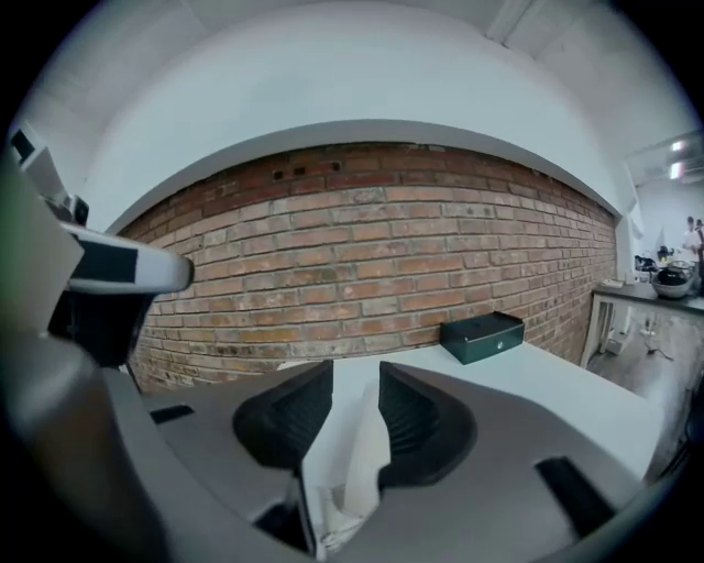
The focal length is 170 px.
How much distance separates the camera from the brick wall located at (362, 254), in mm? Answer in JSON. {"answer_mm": 498}
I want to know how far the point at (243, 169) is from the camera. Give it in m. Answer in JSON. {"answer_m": 0.471}
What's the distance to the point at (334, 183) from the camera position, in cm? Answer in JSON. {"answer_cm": 48.4}
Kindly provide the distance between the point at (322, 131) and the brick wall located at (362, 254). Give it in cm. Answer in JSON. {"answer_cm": 38.0}
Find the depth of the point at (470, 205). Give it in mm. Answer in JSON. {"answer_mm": 496}
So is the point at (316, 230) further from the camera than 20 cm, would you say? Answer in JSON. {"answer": true}
